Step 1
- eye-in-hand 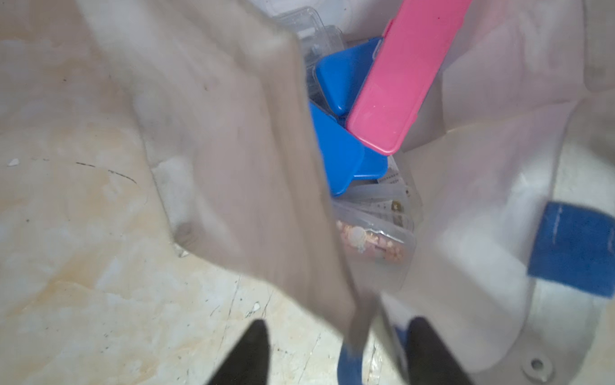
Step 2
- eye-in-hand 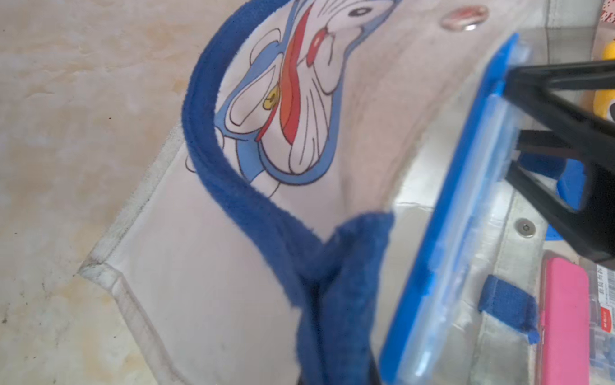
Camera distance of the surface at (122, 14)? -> Approximately 397 millimeters.
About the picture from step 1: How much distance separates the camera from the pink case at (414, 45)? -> Approximately 223 millimeters.
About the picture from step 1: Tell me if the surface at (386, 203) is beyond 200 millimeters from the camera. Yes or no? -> Yes.
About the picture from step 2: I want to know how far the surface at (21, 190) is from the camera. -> Approximately 325 millimeters.
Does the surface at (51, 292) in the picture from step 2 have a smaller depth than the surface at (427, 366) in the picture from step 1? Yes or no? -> No.
